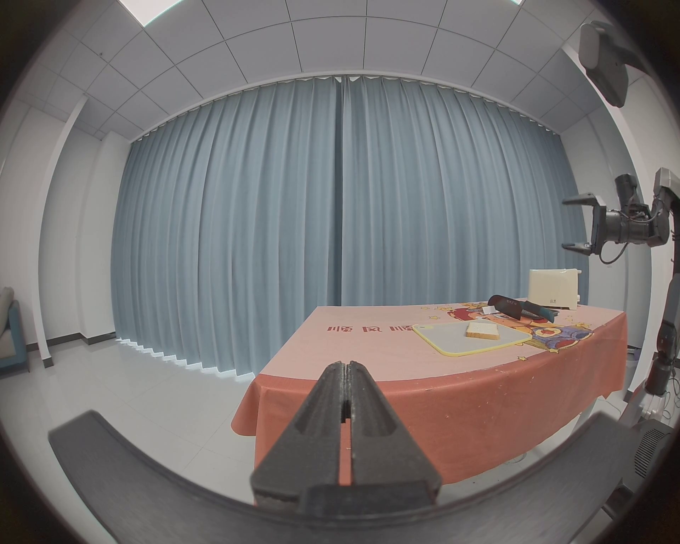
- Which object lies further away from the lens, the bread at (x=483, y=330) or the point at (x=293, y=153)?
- the point at (x=293, y=153)
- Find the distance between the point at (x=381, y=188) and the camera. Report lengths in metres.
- 1.30 meters
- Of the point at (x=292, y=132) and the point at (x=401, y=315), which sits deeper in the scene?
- the point at (x=292, y=132)
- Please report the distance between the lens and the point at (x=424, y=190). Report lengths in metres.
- 1.28 meters
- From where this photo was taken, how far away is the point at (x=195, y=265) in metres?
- 1.33 meters
